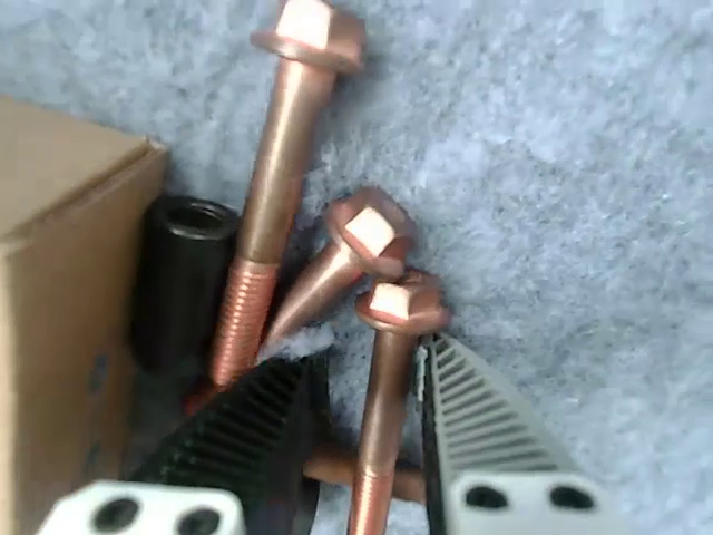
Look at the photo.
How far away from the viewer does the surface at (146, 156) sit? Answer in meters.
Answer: 0.093 m from the camera.
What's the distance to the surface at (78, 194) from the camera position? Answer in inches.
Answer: 2.8 in, roughly.
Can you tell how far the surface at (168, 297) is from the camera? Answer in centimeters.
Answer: Around 9.9 cm.
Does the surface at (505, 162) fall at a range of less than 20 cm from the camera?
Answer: yep
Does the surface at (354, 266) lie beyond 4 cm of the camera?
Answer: yep
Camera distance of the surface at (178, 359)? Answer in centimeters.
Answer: 10.7 cm or so.
